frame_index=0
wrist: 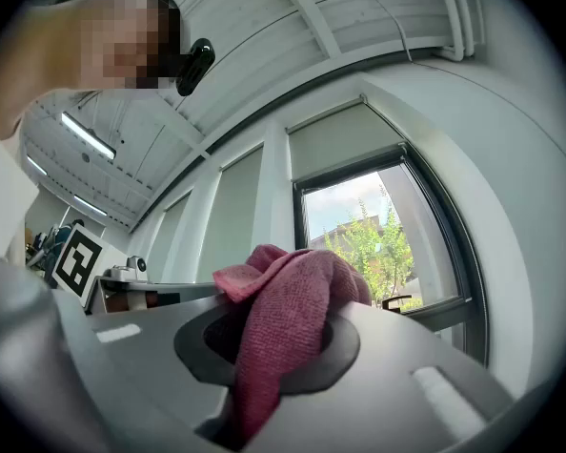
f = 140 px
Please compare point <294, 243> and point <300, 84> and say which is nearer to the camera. point <294, 243>
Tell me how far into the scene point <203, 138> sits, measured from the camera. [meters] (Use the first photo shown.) 1.449 meters
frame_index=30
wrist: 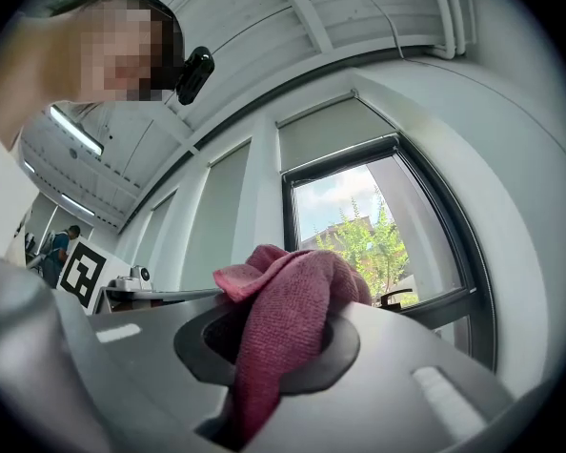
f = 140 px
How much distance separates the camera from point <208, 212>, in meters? 1.126 meters
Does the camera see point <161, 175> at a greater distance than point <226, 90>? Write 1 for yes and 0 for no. 1
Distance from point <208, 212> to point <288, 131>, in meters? 0.962 meters
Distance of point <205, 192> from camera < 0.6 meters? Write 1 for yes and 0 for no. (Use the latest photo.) 0
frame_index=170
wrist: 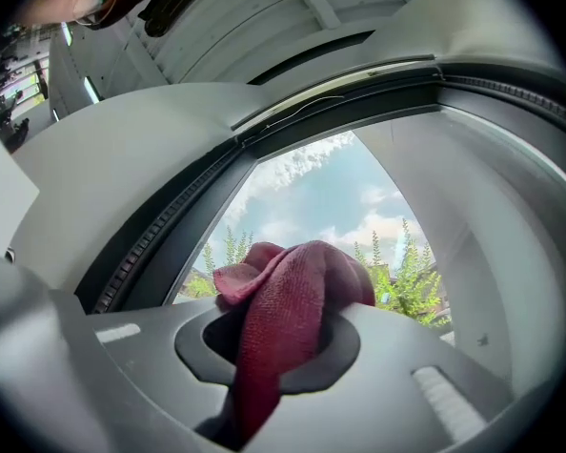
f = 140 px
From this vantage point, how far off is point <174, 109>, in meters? 0.249 meters
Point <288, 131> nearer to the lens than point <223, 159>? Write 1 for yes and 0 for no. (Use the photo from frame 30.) 1
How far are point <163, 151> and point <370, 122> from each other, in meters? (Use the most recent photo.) 0.572 meters
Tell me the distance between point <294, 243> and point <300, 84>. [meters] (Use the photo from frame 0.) 1.328 meters
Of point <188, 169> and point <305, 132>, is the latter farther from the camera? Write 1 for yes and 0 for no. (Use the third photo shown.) 1
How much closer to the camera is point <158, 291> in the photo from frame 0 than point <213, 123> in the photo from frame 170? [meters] 0.280 meters
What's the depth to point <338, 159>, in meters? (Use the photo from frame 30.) 0.746 meters
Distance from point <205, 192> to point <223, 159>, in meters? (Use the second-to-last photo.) 0.446 meters
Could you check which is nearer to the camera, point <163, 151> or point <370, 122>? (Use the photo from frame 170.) point <163, 151>
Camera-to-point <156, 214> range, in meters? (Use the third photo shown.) 0.200 meters
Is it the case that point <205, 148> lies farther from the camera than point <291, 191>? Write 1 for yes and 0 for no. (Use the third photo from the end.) 1
